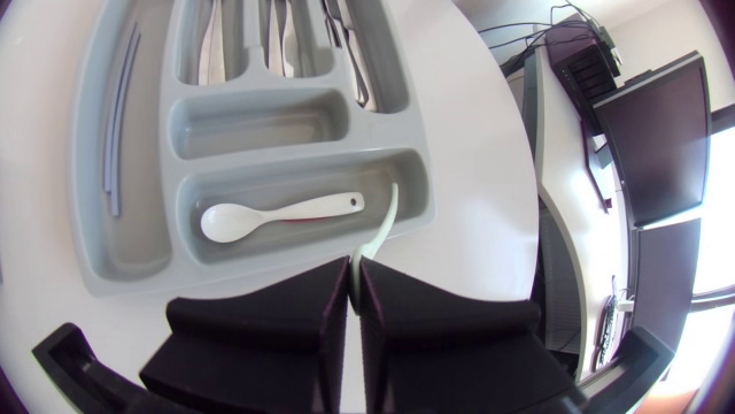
Q1. Which sits further from the lens, the white spoon @ 277,216 or pixel 519,58?
1: the white spoon @ 277,216
2: pixel 519,58
A1. 2

Q2. How far is pixel 186,166 from where the picture was taken?
1: 13 centimeters
2: 24 centimeters
3: 42 centimeters
A2. 1

Q3. Length of the straight line joining pixel 248,190 and pixel 206,130?
1: 3 centimeters
2: 12 centimeters
3: 27 centimeters
4: 6 centimeters
A3. 4

Q4. Estimate the distance between the camera and pixel 206,130.
1: 30 centimeters
2: 10 centimeters
3: 17 centimeters
A4. 3

